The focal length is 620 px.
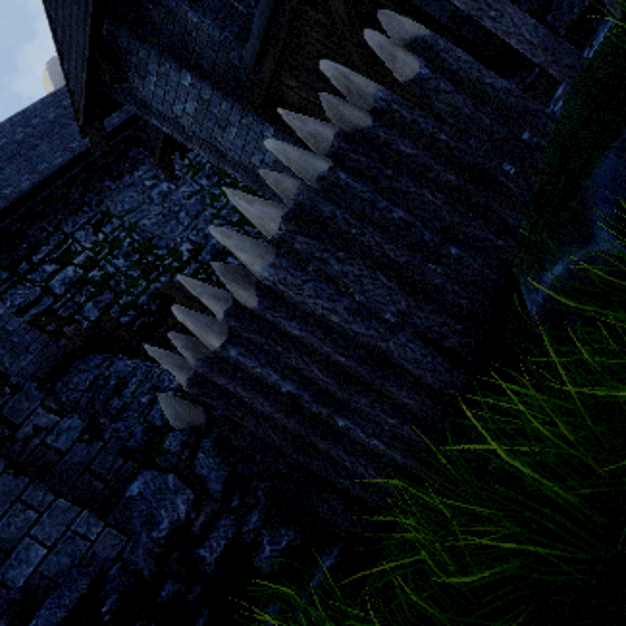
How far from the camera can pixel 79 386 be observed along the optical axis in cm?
1064

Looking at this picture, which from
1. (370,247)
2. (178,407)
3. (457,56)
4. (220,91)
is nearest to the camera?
(370,247)

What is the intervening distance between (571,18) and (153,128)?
1072 centimetres

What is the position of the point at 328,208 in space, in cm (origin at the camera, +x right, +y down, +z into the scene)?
(12, -71, 417)

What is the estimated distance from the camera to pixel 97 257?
20359 mm

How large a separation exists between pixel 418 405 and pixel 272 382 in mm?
1090

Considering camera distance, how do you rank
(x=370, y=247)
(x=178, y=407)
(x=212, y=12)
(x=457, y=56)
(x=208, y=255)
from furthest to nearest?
(x=208, y=255) > (x=212, y=12) > (x=178, y=407) > (x=457, y=56) > (x=370, y=247)

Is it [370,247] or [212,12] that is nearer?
[370,247]

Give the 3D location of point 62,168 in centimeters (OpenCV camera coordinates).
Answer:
(-822, -483, 2114)

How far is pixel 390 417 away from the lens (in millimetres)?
4469

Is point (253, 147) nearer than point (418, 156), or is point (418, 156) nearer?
point (418, 156)

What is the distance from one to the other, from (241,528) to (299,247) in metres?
2.12

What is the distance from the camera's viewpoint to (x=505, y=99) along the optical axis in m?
4.50

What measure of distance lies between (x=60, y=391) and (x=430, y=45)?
28.3 ft

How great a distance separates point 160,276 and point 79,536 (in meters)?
17.1

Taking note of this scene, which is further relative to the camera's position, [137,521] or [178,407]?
[178,407]

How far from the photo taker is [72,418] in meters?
4.80

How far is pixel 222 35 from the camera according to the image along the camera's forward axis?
9.01m

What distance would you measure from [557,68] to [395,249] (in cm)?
205

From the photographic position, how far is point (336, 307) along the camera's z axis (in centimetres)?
421

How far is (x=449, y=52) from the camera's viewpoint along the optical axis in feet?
14.7

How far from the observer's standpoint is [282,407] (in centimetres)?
473

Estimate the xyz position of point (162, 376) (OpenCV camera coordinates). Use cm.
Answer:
(-254, 108, 1096)
